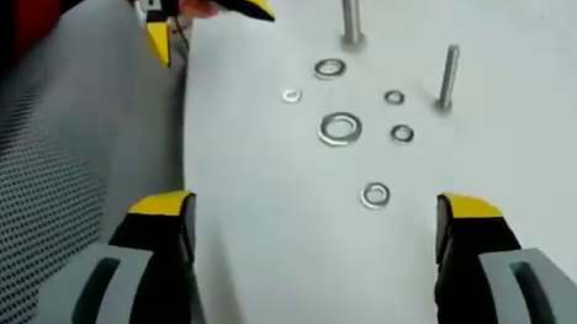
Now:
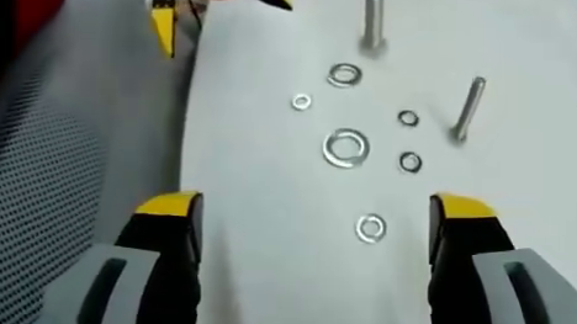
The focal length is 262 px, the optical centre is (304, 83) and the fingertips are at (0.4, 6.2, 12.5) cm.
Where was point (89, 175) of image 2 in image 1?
[92, 178]
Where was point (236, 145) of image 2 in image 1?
[233, 142]
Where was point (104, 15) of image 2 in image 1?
[99, 30]
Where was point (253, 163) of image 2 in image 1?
[252, 154]
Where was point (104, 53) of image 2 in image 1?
[101, 66]
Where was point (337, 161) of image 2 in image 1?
[332, 140]
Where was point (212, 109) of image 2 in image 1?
[208, 113]
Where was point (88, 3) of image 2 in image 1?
[83, 19]
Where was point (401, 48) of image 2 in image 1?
[380, 43]
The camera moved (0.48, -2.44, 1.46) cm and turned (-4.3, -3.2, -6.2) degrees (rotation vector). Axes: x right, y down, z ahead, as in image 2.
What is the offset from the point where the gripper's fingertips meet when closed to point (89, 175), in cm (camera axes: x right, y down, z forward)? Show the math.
In image 1: (92, 178)
Lens distortion: too large to triangulate
Depth by eye ≈ 13.1 cm
Right of the camera ≈ -15.4 cm
Down from the camera ≈ 6.6 cm
Offset = (right, down, depth) − fingertips = (-15.4, 6.6, 13.1) − (0.4, 6.2, 12.5) = (-15.8, 0.4, 0.6) cm
Between the fingers? no
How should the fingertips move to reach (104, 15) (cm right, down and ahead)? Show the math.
In image 1: (99, 30)
Lens distortion: too large to triangulate
Depth by eye ≈ 20.0 cm
Right of the camera ≈ -20.2 cm
Down from the camera ≈ -6.9 cm
Offset = (right, down, depth) − fingertips = (-20.2, -6.9, 20.0) − (0.4, 6.2, 12.5) = (-20.6, -13.1, 7.5) cm
Between the fingers? no
